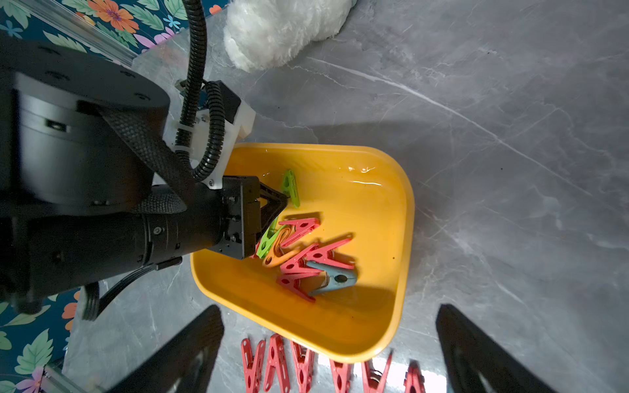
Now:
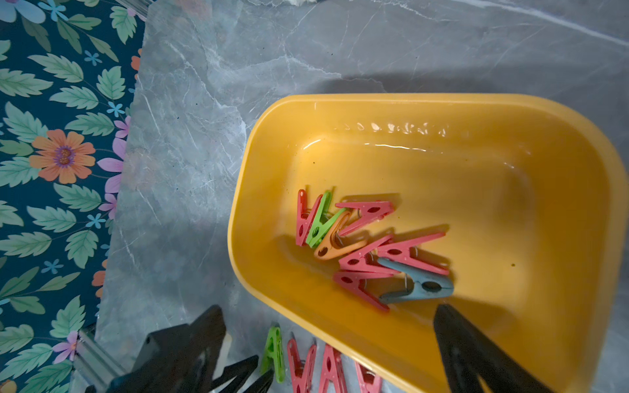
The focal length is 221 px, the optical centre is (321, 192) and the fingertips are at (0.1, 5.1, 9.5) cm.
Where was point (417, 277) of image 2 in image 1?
[332, 273]
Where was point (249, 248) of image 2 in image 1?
[211, 266]
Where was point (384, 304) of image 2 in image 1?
[311, 296]
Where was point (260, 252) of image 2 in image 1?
[221, 267]
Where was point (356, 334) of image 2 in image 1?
[293, 322]
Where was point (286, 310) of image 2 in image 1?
[243, 310]
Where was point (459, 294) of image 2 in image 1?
[362, 283]
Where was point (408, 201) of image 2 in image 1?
[328, 217]
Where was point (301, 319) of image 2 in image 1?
[254, 316]
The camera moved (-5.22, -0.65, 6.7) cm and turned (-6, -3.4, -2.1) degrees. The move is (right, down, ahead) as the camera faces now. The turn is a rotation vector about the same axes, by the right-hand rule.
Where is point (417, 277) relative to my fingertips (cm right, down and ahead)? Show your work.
Match in image 1: (332, 273)
Lens distortion: small
With the camera's turn undone = (332, 273) rotated by (6, 3.4, 2.1) degrees = (342, 248)
Disparity in x = 342 - 417 = -75 px
Pixels from centre = 342 - 321 = 21 px
Depth = (focal length · move right - pixels from centre · move ahead) / disparity = (221 · (-5.22) - 21 · 6.7) / (-75) = (-1153.62 - 140.7) / (-75) = -1294.32 / (-75) = 17.3 cm
Right of the camera ≈ 7.5 cm
Down from the camera ≈ 6.2 cm
Offset = (right, down, depth) - fingertips = (7.5, 6.2, 17.3) - (0.1, 5.1, 9.5) = (7.4, 1.1, 7.8) cm
Is that point where the fingertips would close? no
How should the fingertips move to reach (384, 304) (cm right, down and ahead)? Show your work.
Match in image 1: (311, 296)
Lens distortion: small
With the camera's turn undone = (311, 296) rotated by (6, 3.4, 2.1) degrees = (321, 269)
Disparity in x = 321 - 384 = -63 px
Pixels from centre = 321 - 321 = 0 px
Depth = (focal length · move right - pixels from centre · move ahead) / disparity = (221 · (-5.22) - 0 · 6.7) / (-63) = (-1153.62 - 0) / (-63) = -1153.62 / (-63) = 18.3 cm
Right of the camera ≈ 5.2 cm
Down from the camera ≈ 8.7 cm
Offset = (right, down, depth) - fingertips = (5.2, 8.7, 18.3) - (0.1, 5.1, 9.5) = (5.1, 3.6, 8.8) cm
Is that point where the fingertips would close? no
